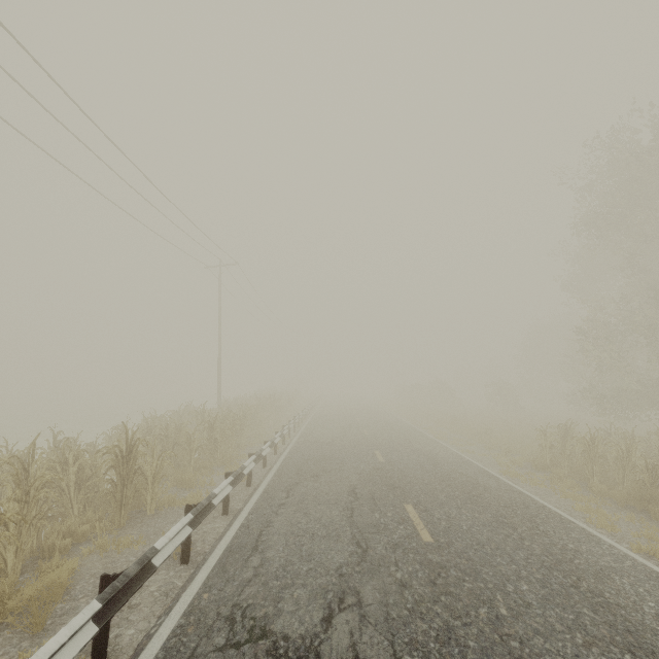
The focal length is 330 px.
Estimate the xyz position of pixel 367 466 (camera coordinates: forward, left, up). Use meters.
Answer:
(10.84, -1.24, -4.52)

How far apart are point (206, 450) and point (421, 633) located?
33.8 ft

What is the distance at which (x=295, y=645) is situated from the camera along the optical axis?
3549 mm

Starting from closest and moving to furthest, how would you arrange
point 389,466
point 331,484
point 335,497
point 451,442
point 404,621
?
point 404,621 → point 335,497 → point 331,484 → point 389,466 → point 451,442

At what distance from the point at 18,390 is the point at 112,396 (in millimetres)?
22932

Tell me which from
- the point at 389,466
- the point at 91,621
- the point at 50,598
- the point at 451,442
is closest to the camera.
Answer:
the point at 91,621

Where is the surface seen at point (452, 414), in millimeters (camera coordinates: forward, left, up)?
(31062, -11600, -8008)

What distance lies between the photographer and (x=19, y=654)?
3.57 meters

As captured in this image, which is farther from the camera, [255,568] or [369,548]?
[369,548]

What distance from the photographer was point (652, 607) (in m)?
4.36

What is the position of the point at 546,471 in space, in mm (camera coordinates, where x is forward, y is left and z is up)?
(12094, -7955, -5197)

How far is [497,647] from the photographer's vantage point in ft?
11.6

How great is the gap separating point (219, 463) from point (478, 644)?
9800 millimetres

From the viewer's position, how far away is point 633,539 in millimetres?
6816

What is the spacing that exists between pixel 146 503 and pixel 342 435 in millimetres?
10941

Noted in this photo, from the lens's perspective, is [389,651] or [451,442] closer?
[389,651]

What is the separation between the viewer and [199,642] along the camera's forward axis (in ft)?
11.9

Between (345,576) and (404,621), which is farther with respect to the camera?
(345,576)

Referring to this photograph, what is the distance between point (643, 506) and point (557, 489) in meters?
1.91

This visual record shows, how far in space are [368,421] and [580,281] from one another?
20.3m
